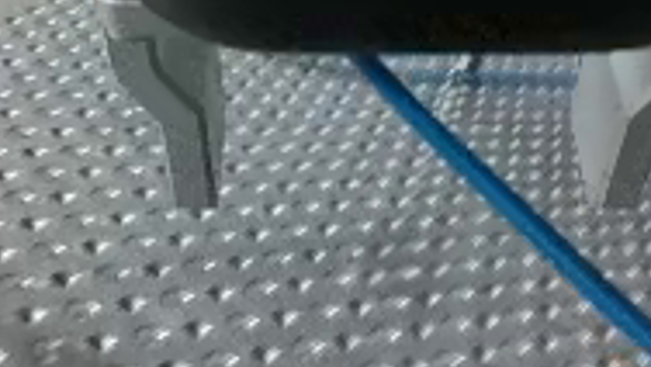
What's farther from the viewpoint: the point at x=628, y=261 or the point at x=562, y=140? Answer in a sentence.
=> The point at x=562, y=140 is the farther one.
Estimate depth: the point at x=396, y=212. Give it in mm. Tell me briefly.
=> Estimated at 389 mm.
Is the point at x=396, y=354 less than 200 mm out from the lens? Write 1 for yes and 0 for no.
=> 0
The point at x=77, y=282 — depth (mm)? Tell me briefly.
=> Depth: 297 mm.
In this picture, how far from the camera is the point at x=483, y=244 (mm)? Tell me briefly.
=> Approximately 387 mm.
